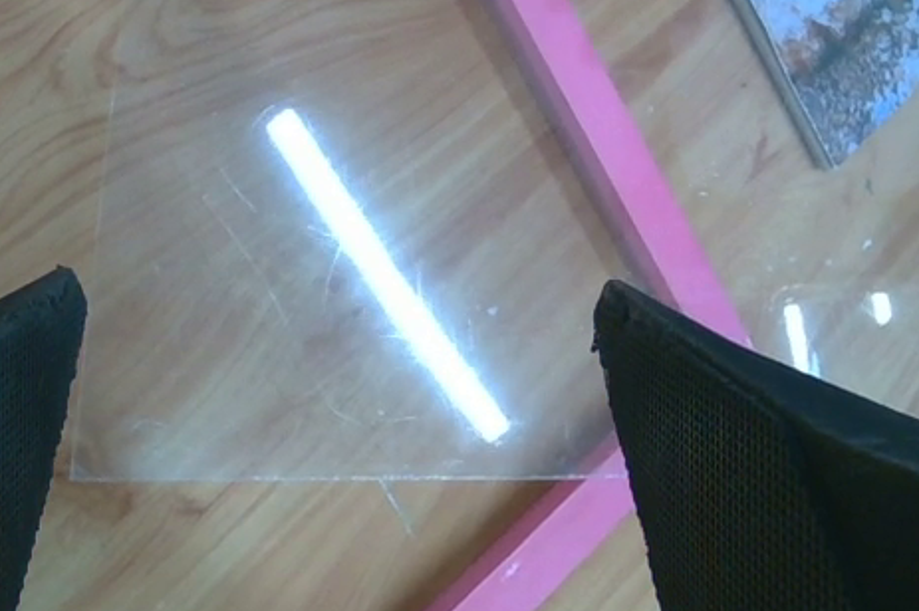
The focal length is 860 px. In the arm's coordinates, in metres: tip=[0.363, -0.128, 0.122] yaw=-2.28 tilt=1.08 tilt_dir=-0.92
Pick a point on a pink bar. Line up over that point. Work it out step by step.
Pink bar: at (483, 608)
Spot straight below the gripper: (196, 303)
Offset right in the picture ≈ 0.090 m
Offset up in the picture ≈ -0.089 m
Picture right, in the arm's axes = (cos(yaw), sin(yaw)) = (cos(-2.28), sin(-2.28)) = (-0.651, -0.759)
Picture up, in the arm's axes = (-sin(yaw), cos(yaw)) = (0.759, -0.651)
Move = offset right · picture right + offset up · picture up = 0.090 · (-0.651, -0.759) + (-0.089) · (0.759, -0.651) = (-0.126, -0.010) m
Goal = tip + move = (0.363, -0.128) + (-0.126, -0.010) = (0.237, -0.138) m
Distance to move = √((-0.126)² + (-0.010)²) = 0.126 m
Lined up before the move (within 0.02 m)? 0.126 ≥ 0.02, so no
